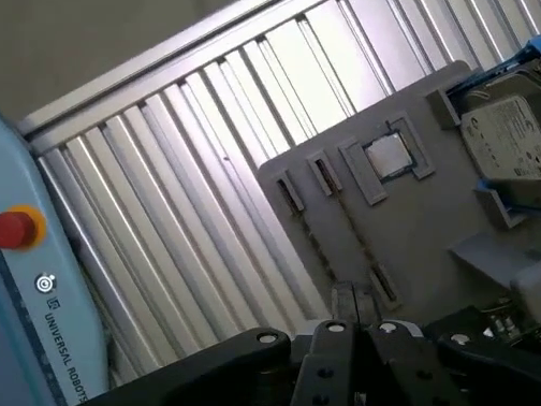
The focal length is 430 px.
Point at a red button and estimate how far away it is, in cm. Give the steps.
Location: (12, 230)
Opposite edges: (11, 212), (11, 248)
Size in pixels = 248 - 212 = 36 px
Actual size ≈ 2.8 cm
Depth = focal length × actual size / size in pixels = 430 × 2.8 / 36 = 33.4 cm
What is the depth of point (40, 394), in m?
0.348
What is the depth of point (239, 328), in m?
0.371
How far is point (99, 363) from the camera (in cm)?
34.8
